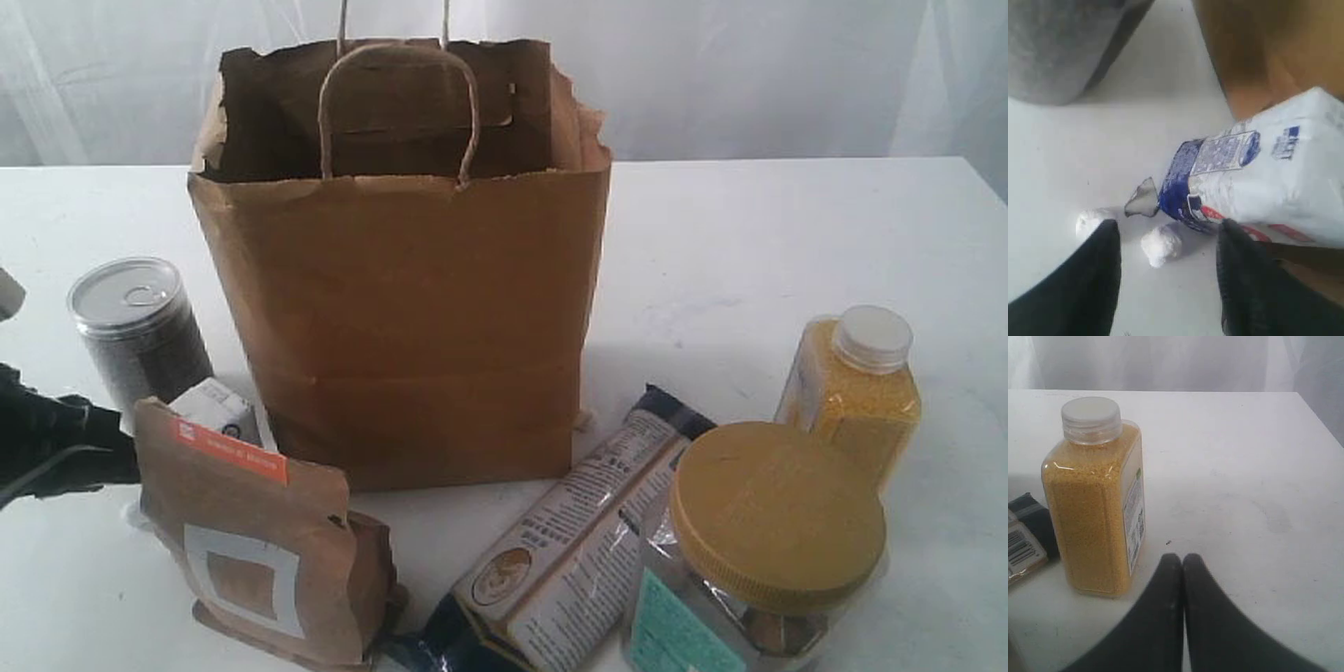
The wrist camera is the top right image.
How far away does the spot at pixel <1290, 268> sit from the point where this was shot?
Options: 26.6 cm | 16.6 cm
16.6 cm
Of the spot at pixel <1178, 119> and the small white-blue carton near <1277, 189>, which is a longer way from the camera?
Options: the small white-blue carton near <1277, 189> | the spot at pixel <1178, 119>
the spot at pixel <1178, 119>
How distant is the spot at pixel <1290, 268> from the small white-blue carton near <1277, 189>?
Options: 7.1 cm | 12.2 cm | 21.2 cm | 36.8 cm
7.1 cm
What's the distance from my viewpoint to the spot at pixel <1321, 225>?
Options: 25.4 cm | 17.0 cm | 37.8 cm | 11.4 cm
11.4 cm
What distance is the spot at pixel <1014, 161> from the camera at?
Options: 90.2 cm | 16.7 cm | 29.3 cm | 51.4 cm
16.7 cm
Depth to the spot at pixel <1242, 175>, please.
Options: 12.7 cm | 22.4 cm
12.7 cm
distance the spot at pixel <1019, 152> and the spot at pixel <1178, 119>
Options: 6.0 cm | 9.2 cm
9.2 cm
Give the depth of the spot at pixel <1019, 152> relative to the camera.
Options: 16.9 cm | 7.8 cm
16.9 cm
